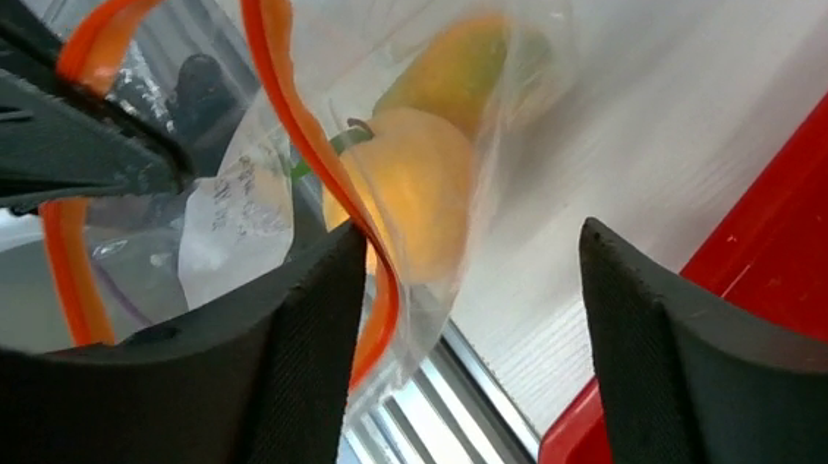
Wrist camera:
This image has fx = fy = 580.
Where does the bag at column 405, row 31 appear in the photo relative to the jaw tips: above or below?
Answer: above
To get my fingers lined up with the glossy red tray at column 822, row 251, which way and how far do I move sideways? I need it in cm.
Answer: right: 16.2
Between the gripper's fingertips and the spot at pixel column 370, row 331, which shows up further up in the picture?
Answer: the gripper's fingertips
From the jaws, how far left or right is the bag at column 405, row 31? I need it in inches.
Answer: left: 1.7
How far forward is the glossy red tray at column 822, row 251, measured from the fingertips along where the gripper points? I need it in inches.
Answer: 2.5
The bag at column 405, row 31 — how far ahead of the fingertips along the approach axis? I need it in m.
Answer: 0.246
